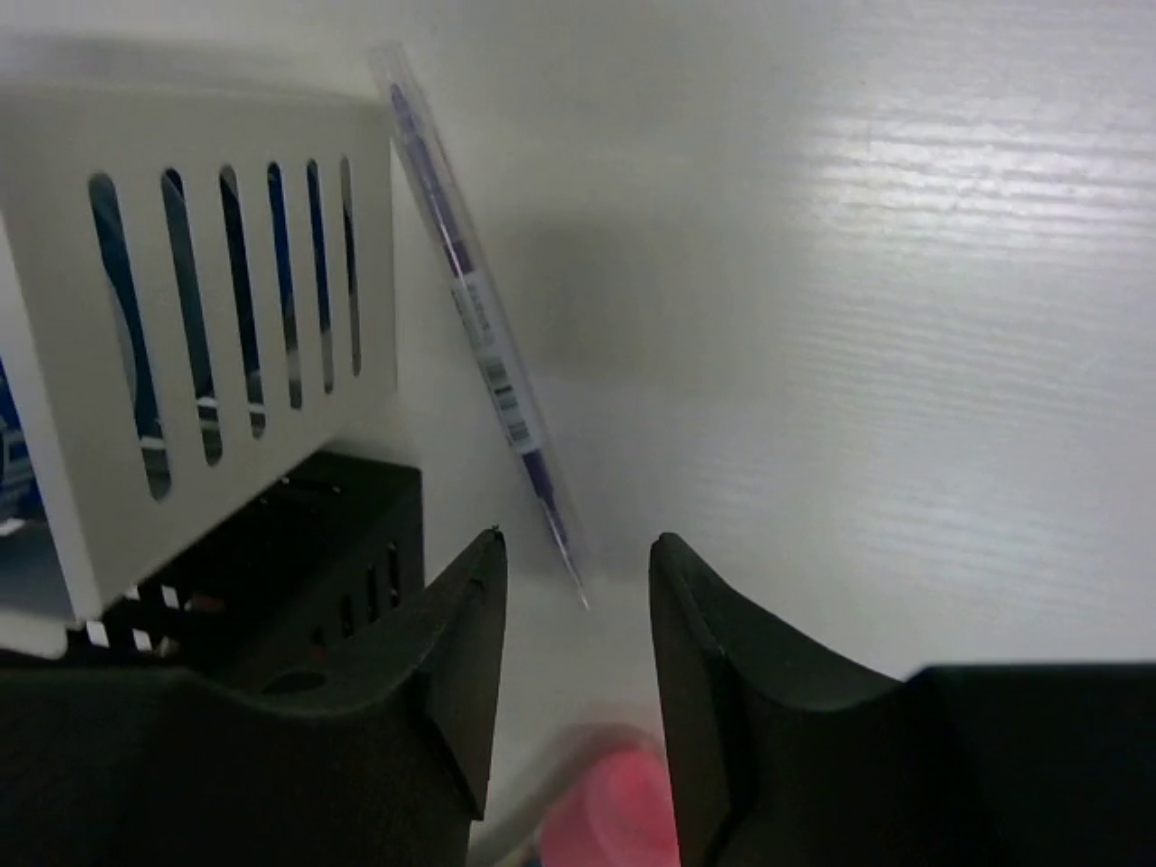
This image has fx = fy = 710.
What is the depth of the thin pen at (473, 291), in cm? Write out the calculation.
Actual span ≈ 15.7 cm
Endpoints: (383, 45), (588, 605)
Apparent span = √((588 − 383)² + (605 − 45)²) = 596 px
Distance = focal length × actual span ÷ apparent span = 710 × 15.7 ÷ 596 = 18.7 cm
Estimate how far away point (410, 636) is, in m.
0.089
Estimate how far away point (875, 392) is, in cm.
17.3
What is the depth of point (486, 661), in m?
0.116
